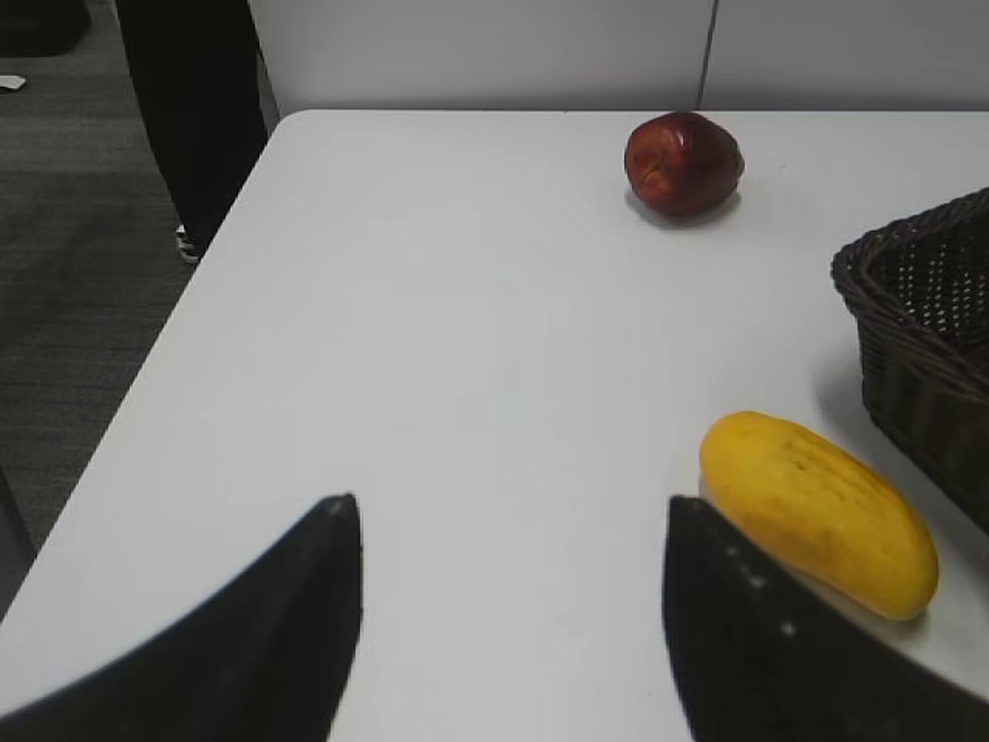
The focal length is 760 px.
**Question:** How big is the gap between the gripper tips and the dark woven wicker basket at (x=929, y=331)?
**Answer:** 308 millimeters

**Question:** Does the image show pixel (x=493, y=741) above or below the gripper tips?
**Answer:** below

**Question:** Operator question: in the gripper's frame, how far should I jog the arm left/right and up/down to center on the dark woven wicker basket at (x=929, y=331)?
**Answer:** 195 millimeters right / 43 millimeters down

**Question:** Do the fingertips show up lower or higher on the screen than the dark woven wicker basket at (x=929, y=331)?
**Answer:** lower

